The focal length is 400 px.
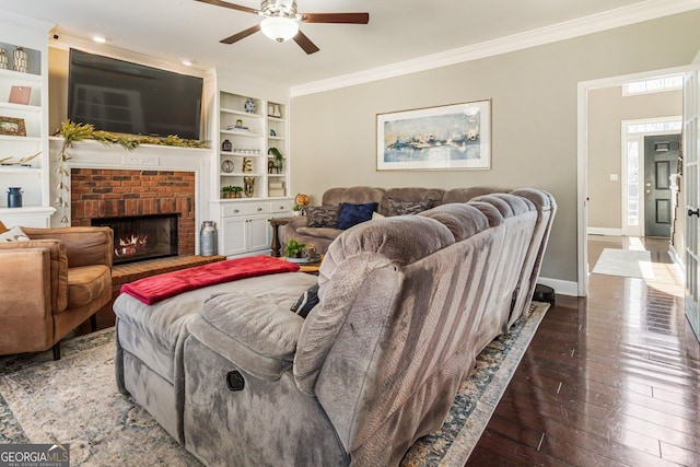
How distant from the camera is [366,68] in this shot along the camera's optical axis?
5117mm

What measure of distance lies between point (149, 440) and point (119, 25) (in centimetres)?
380

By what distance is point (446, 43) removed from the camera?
4234mm

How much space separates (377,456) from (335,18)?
2.77 m

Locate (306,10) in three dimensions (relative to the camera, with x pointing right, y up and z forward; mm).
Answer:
(-375, 1939, 3479)

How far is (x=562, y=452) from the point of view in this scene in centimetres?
162

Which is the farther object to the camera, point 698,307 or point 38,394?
point 698,307

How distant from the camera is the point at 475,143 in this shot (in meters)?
4.45

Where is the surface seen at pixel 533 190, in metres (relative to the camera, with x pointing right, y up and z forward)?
(1.25, 0.29, 2.72)

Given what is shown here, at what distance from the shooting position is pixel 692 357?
99.1 inches

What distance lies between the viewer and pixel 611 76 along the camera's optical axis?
3621 mm

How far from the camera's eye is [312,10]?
11.4 feet

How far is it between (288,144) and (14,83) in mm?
3342

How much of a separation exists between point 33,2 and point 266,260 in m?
3.01

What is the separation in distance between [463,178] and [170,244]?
3.82 meters

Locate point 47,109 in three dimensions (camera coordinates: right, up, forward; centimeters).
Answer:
(-286, 117, 379)

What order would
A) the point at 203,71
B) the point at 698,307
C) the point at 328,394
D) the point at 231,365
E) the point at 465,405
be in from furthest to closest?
the point at 203,71, the point at 698,307, the point at 465,405, the point at 231,365, the point at 328,394

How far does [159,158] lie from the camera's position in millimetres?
4844

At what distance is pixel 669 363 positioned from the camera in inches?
95.5

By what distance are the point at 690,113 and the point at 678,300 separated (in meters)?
1.69

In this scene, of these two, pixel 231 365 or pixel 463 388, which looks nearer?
pixel 231 365

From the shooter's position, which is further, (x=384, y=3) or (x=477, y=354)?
(x=384, y=3)

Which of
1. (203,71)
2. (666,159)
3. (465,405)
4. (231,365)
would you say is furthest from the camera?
(666,159)
